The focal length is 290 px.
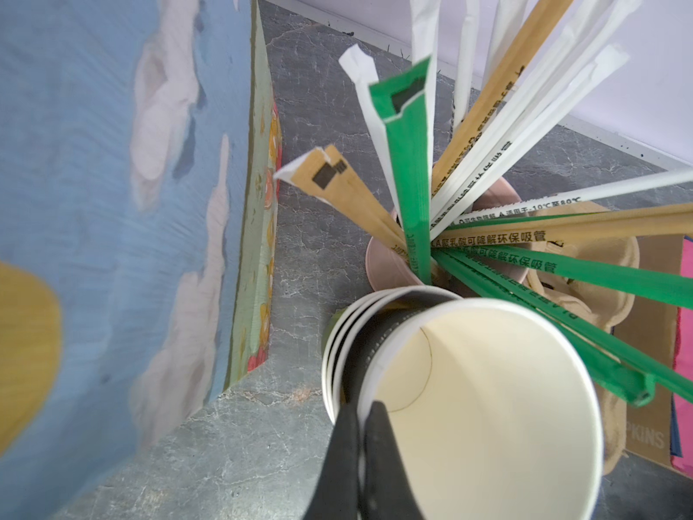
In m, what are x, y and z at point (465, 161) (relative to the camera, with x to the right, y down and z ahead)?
(0.074, -0.057, 0.178)

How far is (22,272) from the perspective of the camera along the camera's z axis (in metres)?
0.046

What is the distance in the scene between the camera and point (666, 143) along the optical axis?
36.5cm

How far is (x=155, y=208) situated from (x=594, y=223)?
0.651 feet

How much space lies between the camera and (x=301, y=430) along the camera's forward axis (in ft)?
0.855

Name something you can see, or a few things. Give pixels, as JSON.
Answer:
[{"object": "top paper cup", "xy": [496, 405]}]

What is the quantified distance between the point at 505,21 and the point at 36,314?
181mm

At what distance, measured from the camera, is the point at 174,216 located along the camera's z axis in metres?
0.084

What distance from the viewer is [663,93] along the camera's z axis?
0.316 meters

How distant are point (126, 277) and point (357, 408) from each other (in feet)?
0.221

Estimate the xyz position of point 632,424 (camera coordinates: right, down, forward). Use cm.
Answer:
(26.4, 14.1, 26.3)

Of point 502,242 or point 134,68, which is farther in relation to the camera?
point 502,242

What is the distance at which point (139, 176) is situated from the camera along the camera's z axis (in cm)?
6.8

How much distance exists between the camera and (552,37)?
0.127 metres

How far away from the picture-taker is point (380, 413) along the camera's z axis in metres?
0.086

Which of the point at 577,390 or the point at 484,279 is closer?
the point at 577,390

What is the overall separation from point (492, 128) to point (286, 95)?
0.234 metres
